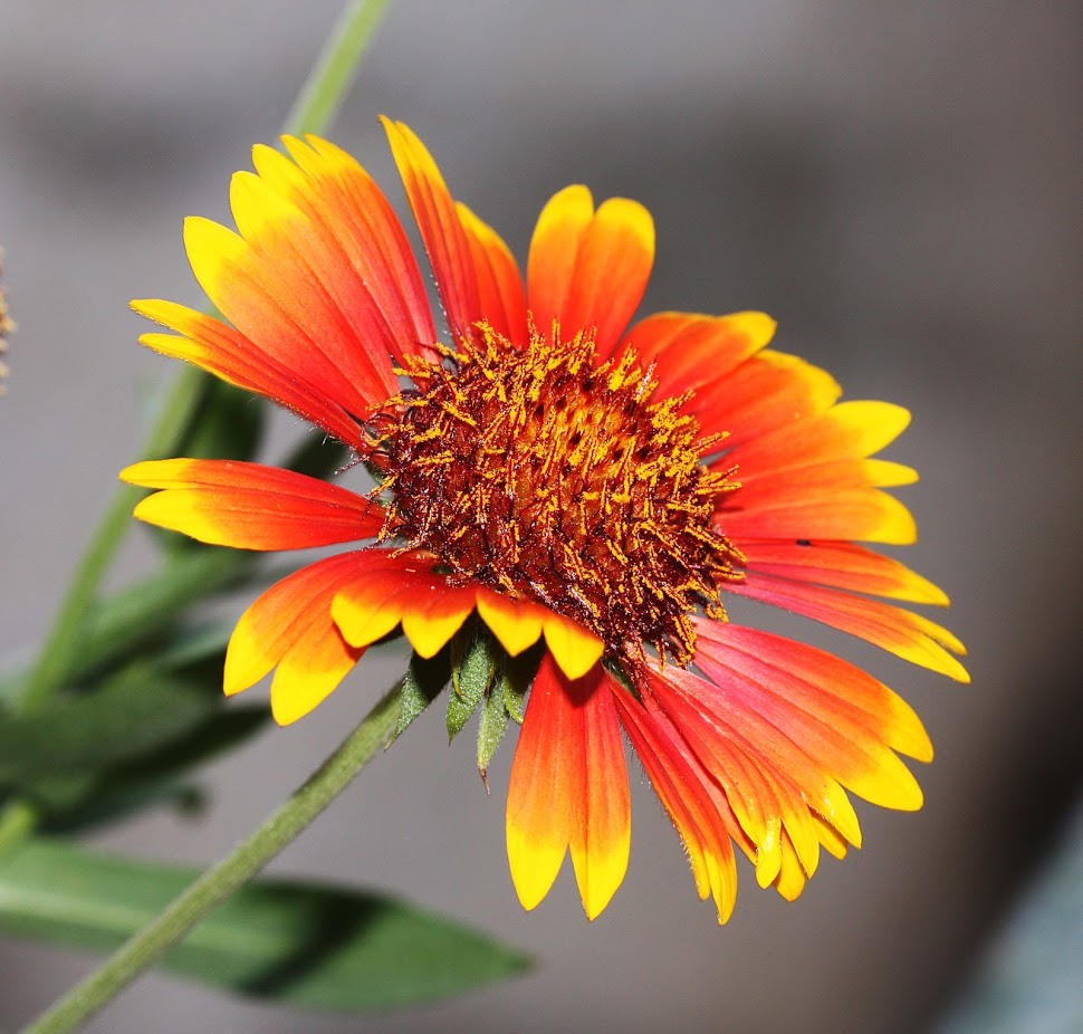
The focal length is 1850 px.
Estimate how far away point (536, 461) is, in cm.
12.6
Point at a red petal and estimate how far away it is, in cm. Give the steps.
Position in the image: (250, 506)
Edges: (121, 477), (382, 524)
Size in pixels = sqrt((382 - 121)^2 + (524 - 477)^2) = 265 px
Physical size: about 1.6 cm
Depth = focal length * physical size / size in pixels = 1850 * 1.6 / 265 = 11.2 cm
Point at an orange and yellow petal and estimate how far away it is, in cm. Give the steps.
Position in the image: (316, 274)
Edges: (254, 153), (392, 394)
Size in pixels = sqrt((392 - 254)^2 + (394 - 153)^2) = 278 px
Physical size: about 1.8 cm
Depth = focal length * physical size / size in pixels = 1850 * 1.8 / 278 = 12.0 cm
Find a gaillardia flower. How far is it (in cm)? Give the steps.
Position in the image: (557, 510)
Edges: (189, 222), (919, 805)
Size in pixels = sqrt((919 - 189)^2 + (805 - 222)^2) = 934 px
Physical size: about 6.3 cm
Depth = focal length * physical size / size in pixels = 1850 * 6.3 / 934 = 12.5 cm
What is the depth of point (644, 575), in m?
0.126
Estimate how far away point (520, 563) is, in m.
0.122
